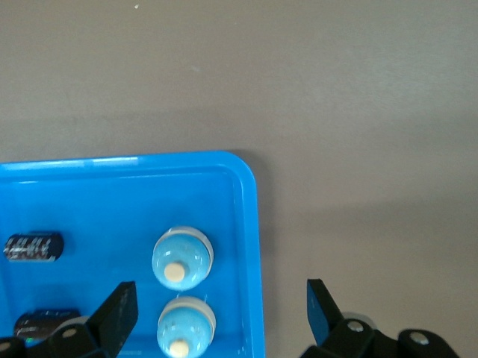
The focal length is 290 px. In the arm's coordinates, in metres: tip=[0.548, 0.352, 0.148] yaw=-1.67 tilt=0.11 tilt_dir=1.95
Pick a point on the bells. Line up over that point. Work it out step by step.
Bells: at (183, 258)
Where the gripper would land: (240, 220)
Gap right in the image ~ -0.056 m
Gap up in the image ~ -0.036 m
Image right, in the arm's axes = (cos(yaw), sin(yaw)) = (cos(-1.67), sin(-1.67)) = (-0.099, -0.995)
Image up, in the arm's axes = (-sin(yaw), cos(yaw)) = (0.995, -0.099)
Move = gap right * image right + gap up * image up = -0.056 * (-0.099, -0.995) + (-0.036) * (0.995, -0.099) = (-0.030, 0.059) m
New position = tip + move = (0.548, 0.352) + (-0.030, 0.059) = (0.518, 0.411) m
Distance to move = sqrt((-0.030)**2 + 0.059**2) = 0.066 m
Lined up already (within 0.02 m)? 0.066 >= 0.02, so no
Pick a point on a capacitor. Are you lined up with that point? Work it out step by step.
Capacitor: at (33, 247)
Where the gripper would land: (240, 220)
Gap right in the image ~ -0.216 m
Gap up in the image ~ -0.030 m
Image right, in the arm's axes = (cos(yaw), sin(yaw)) = (cos(-1.67), sin(-1.67)) = (-0.099, -0.995)
Image up, in the arm's axes = (-sin(yaw), cos(yaw)) = (0.995, -0.099)
Move = gap right * image right + gap up * image up = -0.216 * (-0.099, -0.995) + (-0.030) * (0.995, -0.099) = (-0.008, 0.218) m
New position = tip + move = (0.548, 0.352) + (-0.008, 0.218) = (0.540, 0.570) m
Distance to move = sqrt((-0.008)**2 + 0.218**2) = 0.218 m
Lined up (within 0.02 m)? 0.218 >= 0.02, so no
